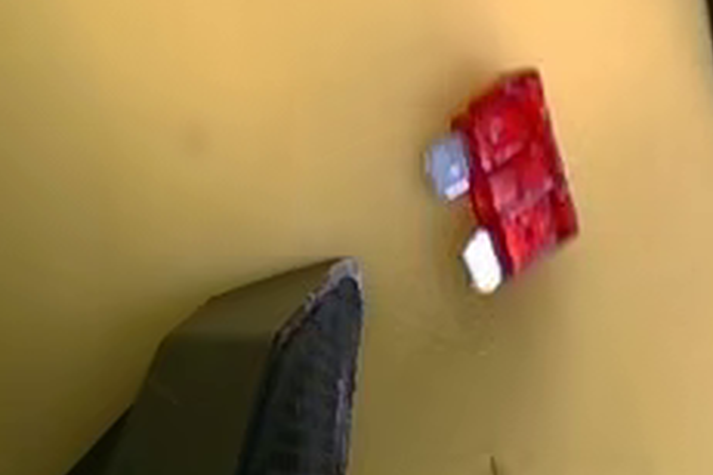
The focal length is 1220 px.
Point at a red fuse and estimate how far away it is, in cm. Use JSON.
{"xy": [498, 158], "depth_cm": 11.8}
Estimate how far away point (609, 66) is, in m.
0.153
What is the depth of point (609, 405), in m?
0.139
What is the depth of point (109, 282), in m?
0.083
